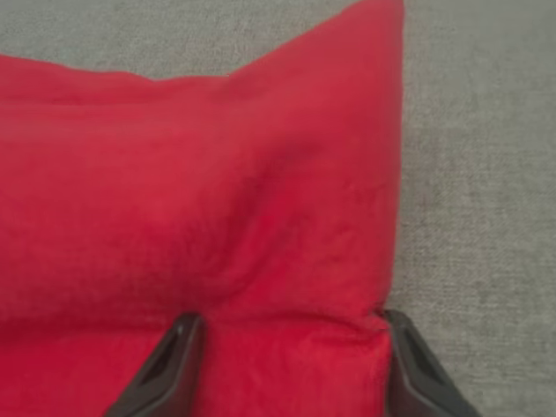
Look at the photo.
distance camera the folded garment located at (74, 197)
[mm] Close to 111 millimeters.
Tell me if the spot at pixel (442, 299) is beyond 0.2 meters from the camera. no
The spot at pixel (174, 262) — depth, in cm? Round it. It's roughly 10 centimeters from the lens.
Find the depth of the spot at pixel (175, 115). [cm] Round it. The depth is 13 centimeters.
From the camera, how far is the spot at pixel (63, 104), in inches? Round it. Roughly 6 inches.
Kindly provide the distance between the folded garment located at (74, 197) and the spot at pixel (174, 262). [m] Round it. Best guess: 0.03 meters.
